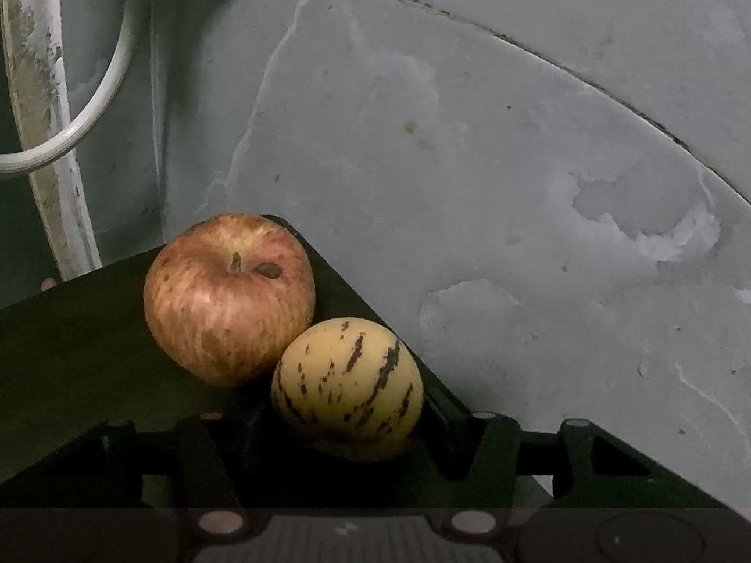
If a gripper meant to grasp the leftmost of the small tan fruit at [347, 389] or the apple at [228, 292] in the image slipped onto the other one, which did it end up grasping?
the small tan fruit
To slide the apple away from the centre of the photo, which side of it should you push on, left or right?
right
If the gripper ignored the item closer to the image's bottom edge, which of the small tan fruit at [347, 389] or the apple would it pick?
the apple
